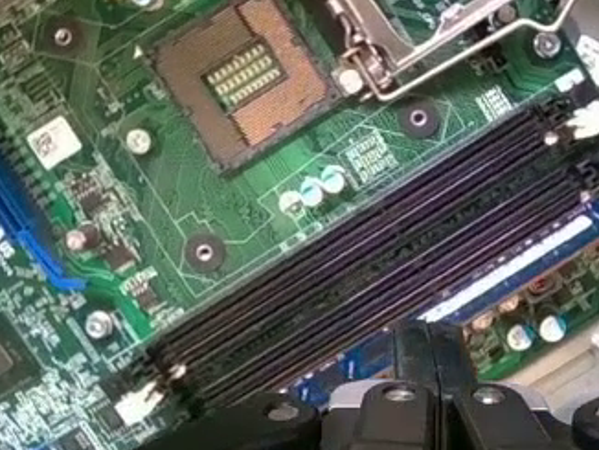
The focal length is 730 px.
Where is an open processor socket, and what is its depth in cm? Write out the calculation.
Location: (237, 79)
Edge pixels: (207, 18), (281, 139)
Span in the image = √((281 − 207)² + (139 − 18)²) = 142 px
Real span ≈ 4.0 cm
Depth = focal length × real span / span in the image = 730 × 4.0 / 142 = 20.6 cm
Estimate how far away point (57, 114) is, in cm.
21.2
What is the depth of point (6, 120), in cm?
21.2
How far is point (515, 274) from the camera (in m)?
0.187
